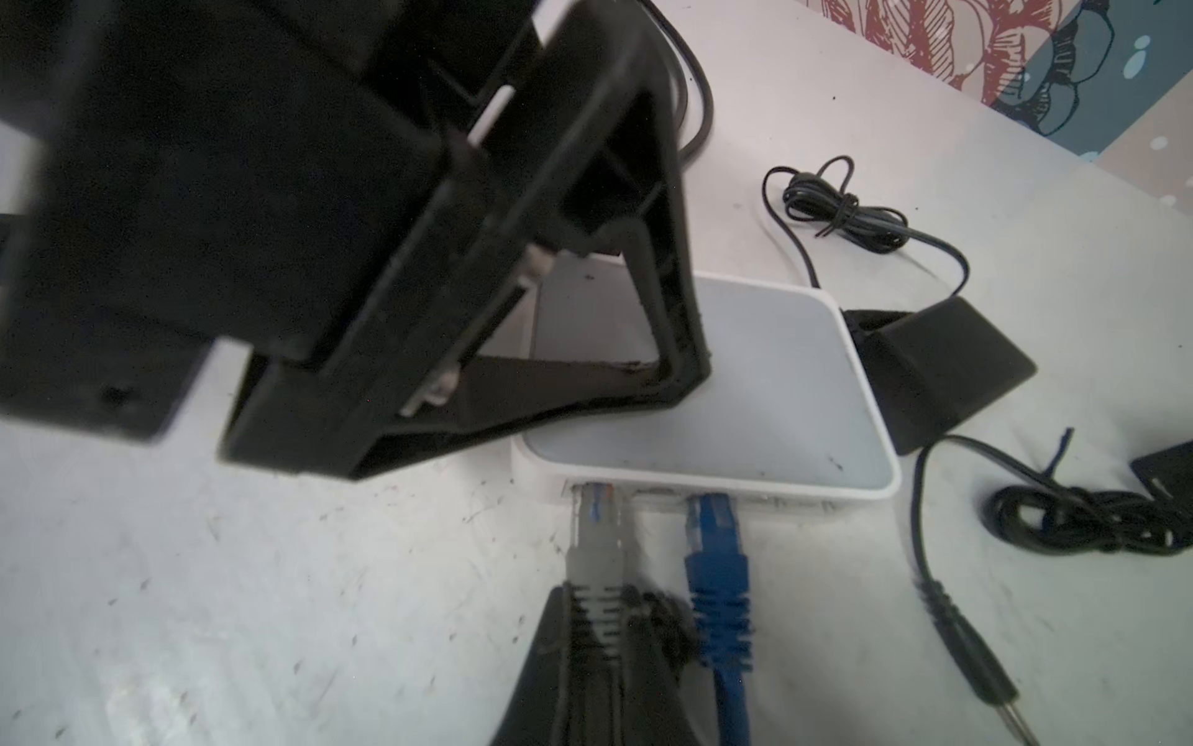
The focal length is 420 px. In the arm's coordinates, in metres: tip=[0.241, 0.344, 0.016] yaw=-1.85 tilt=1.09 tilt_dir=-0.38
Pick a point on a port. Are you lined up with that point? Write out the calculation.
Port: pixel (593, 493)
Going straight down, the gripper lands at: (589, 606)
Error right in the picture ≈ -0.001 m
Error up in the picture ≈ 0.021 m
Picture right, in the arm's axes = (cos(yaw), sin(yaw)) = (cos(-1.85), sin(-1.85)) = (-0.276, -0.961)
Picture up, in the arm's axes = (-sin(yaw), cos(yaw)) = (0.961, -0.276)
Move = error right * picture right + error up * picture up = -0.001 * (-0.276, -0.961) + 0.021 * (0.961, -0.276) = (0.020, -0.005) m
New position = tip + move = (0.241, 0.344) + (0.020, -0.005) = (0.261, 0.339) m
Distance to move = sqrt(0.020^2 + (-0.005)^2) = 0.021 m
Lined up (within 0.02 m)? 0.021 >= 0.02, so no
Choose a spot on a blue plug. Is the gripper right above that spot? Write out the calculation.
Blue plug: pixel (710, 536)
Going straight down, the gripper lands at: (589, 606)
Error right in the picture ≈ 0.027 m
Error up in the picture ≈ 0.013 m
Picture right, in the arm's axes = (cos(yaw), sin(yaw)) = (cos(-1.85), sin(-1.85)) = (-0.276, -0.961)
Picture up, in the arm's axes = (-sin(yaw), cos(yaw)) = (0.961, -0.276)
Move = error right * picture right + error up * picture up = 0.027 * (-0.276, -0.961) + 0.013 * (0.961, -0.276) = (0.005, -0.030) m
New position = tip + move = (0.241, 0.344) + (0.005, -0.030) = (0.246, 0.314) m
Distance to move = sqrt(0.005^2 + (-0.030)^2) = 0.030 m
Lined up (within 0.02 m)? 0.030 >= 0.02, so no
